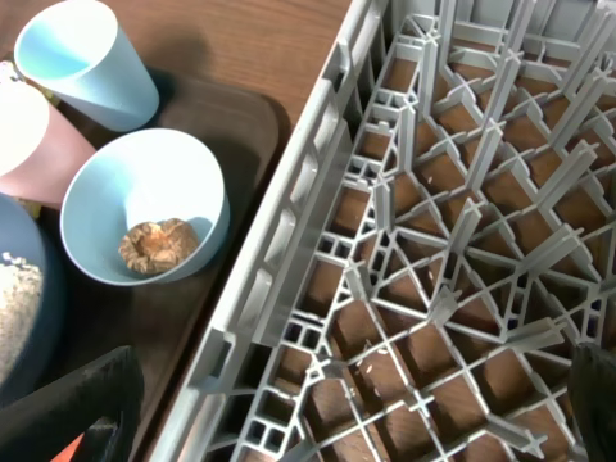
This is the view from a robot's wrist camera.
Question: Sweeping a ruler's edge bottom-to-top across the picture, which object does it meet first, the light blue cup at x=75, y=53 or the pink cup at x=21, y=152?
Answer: the pink cup

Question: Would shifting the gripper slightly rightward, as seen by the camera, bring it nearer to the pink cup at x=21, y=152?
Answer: no

